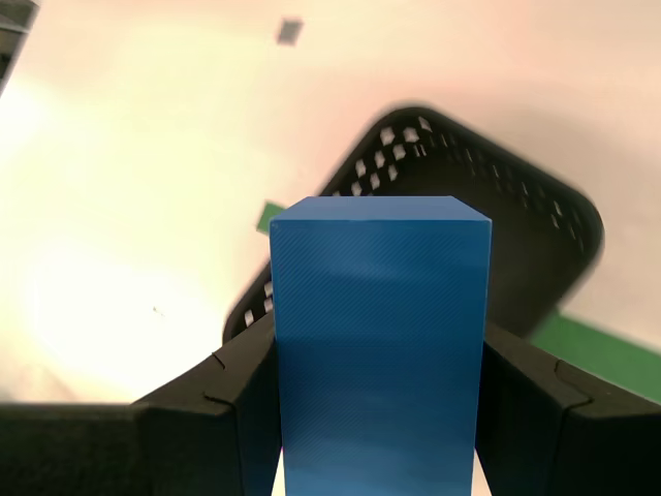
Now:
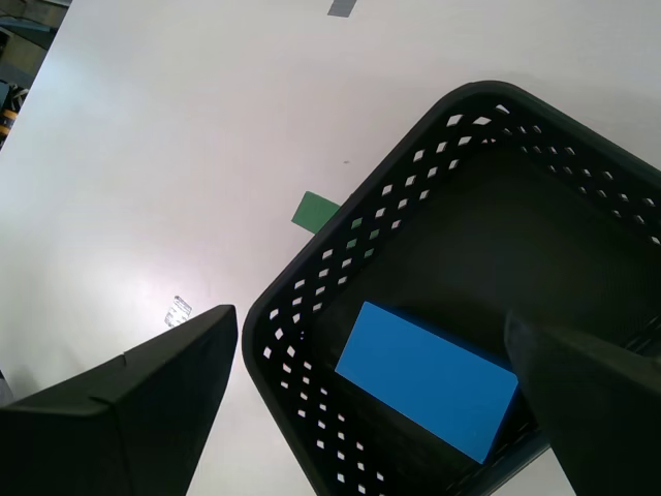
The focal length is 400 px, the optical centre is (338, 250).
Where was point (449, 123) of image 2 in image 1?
[385, 142]
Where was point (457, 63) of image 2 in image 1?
[394, 85]
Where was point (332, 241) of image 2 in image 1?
hidden
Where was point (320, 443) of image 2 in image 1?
moved
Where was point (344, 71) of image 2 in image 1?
[298, 93]
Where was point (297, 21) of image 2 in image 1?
[255, 48]
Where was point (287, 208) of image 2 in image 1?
[253, 218]
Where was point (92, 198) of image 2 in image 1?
[66, 218]
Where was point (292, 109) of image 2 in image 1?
[254, 128]
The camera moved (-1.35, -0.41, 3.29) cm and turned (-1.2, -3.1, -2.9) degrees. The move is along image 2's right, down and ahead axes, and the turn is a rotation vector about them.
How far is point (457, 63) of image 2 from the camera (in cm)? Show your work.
Match in image 1: (394, 85)
Lens distortion: small
Corrected for the turn = (394, 85) rotated by (1.2, 3.1, 2.9) degrees = (426, 77)
Parallax in x = 426 - 457 = -31 px
Pixels from centre = 426 - 338 = 88 px
Depth = (focal length * move right - pixels from centre * move ahead) / parallax = (400 * (-1.35) - 88 * 3.29) / (-31) = (-540 - 289.52) / (-31) = -829.52 / (-31) = 26.8 cm
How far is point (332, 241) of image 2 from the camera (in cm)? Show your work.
Match in image 1: hidden, so can't triangulate
Depth by eye ≈ 21.6 cm
